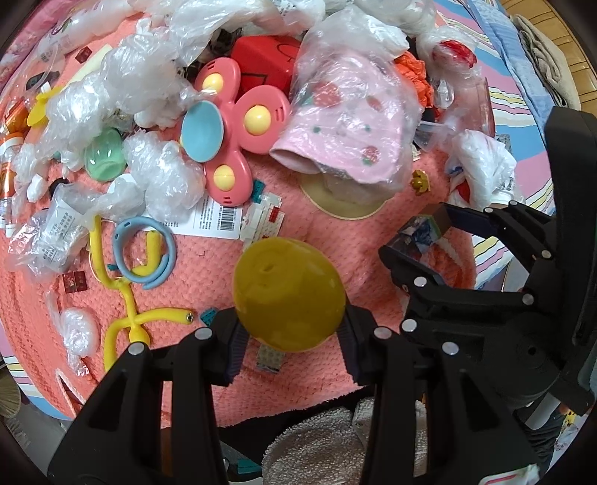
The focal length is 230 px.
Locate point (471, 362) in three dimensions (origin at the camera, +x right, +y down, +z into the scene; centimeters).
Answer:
(5.8, 4.1, 5.0)

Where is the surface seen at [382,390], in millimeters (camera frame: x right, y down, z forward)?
(24, 43, 50)

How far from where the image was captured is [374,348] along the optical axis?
7.0cm

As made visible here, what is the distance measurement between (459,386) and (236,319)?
85 millimetres

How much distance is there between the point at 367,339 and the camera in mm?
74

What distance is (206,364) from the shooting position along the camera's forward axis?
0.06 metres

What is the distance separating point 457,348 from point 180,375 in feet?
0.29

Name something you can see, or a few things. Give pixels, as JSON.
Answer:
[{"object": "pink spinner toy", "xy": [231, 131]}, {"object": "barcode tag", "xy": [220, 220]}, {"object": "yellow plastic duck-shaped toy", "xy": [287, 291]}, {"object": "salmon-pink blanket", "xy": [209, 269]}, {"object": "blue band", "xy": [149, 257]}]

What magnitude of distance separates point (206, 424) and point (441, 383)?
0.219 feet

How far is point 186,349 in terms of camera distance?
6.4 centimetres

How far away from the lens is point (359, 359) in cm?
6.8

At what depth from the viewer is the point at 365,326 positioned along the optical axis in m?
0.08

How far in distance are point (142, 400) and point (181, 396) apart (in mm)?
15

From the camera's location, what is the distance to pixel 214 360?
0.07 metres

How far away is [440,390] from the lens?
4.7 centimetres
